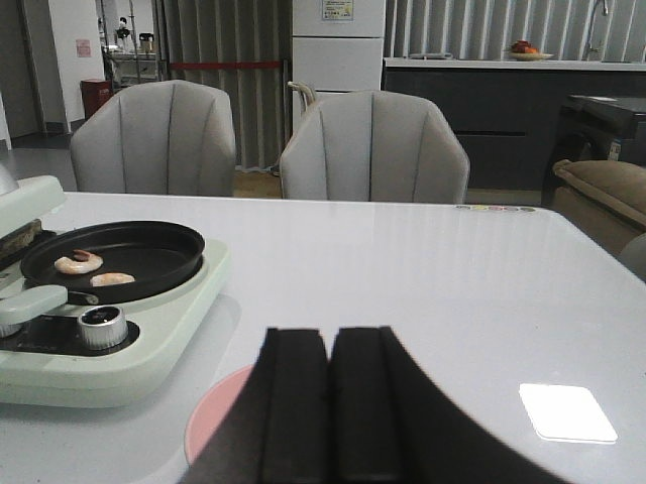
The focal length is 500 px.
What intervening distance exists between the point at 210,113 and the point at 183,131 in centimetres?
11.3

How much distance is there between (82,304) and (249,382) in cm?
38.9

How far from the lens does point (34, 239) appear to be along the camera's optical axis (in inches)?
22.42

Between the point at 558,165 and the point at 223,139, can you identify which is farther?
the point at 558,165

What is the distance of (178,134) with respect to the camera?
149.8 cm

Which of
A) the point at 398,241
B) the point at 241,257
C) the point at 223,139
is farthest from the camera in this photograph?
the point at 223,139

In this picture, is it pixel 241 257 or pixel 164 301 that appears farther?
pixel 241 257

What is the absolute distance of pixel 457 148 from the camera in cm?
122.7

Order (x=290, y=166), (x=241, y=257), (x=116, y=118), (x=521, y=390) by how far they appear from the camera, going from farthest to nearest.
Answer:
(x=116, y=118) > (x=290, y=166) > (x=241, y=257) > (x=521, y=390)

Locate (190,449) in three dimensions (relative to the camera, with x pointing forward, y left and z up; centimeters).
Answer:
(29.7, 7.7, -13.0)

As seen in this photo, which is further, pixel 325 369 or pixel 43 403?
pixel 43 403

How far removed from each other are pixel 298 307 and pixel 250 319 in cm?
5.7

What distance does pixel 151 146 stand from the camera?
4.956 feet

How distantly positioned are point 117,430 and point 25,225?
0.833 ft

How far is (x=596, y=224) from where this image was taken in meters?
1.427

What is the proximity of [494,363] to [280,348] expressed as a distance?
0.407m

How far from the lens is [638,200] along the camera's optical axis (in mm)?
1291

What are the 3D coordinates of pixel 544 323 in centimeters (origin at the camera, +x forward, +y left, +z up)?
(53.1, -23.8, -9.8)

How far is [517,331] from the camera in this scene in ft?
1.690

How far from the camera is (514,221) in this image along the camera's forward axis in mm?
838

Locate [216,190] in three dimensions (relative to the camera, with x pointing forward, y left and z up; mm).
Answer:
(1405, 292, 114)

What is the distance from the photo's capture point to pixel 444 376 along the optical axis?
1.448 ft

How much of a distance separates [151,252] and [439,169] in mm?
877
